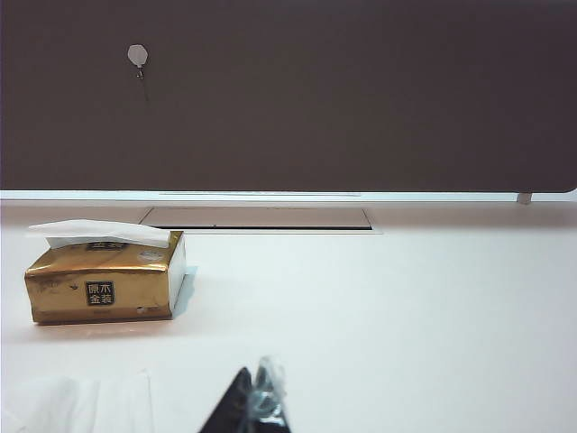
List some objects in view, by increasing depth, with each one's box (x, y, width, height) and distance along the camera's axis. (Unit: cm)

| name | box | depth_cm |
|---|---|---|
| white tissue sheet | [2, 372, 153, 61] | 31.9 |
| gold tissue pack | [24, 231, 162, 93] | 40.2 |
| white tissue sheet | [27, 219, 143, 30] | 41.3 |

